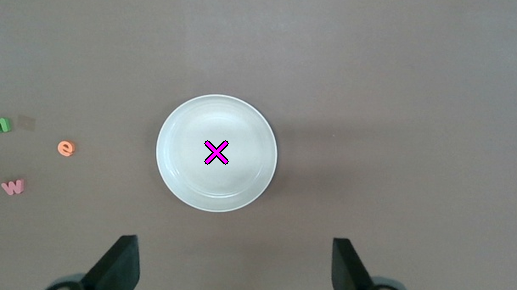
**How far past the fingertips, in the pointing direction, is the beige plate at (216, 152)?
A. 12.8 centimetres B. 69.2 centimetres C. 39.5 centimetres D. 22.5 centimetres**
C

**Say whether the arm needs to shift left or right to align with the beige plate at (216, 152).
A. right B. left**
B

